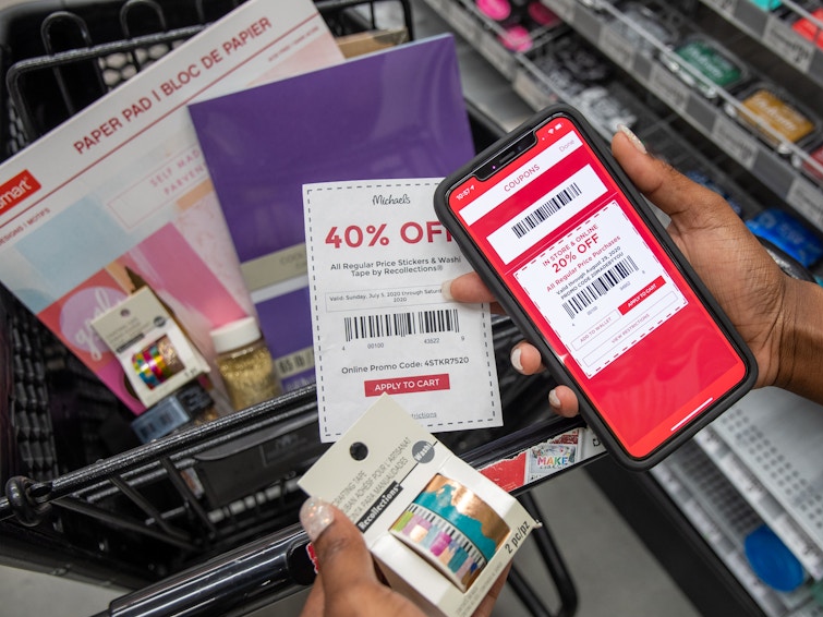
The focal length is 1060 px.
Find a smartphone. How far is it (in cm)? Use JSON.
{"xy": [597, 285], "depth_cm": 48.5}
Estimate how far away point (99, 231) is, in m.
0.541
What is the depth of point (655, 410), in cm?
48.7
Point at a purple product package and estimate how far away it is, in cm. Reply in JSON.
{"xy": [316, 149], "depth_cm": 56.1}
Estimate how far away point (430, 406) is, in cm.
47.7
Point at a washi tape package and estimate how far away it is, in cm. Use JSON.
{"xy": [422, 510], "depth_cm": 41.8}
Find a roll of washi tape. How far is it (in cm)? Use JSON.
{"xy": [451, 530], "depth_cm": 41.2}
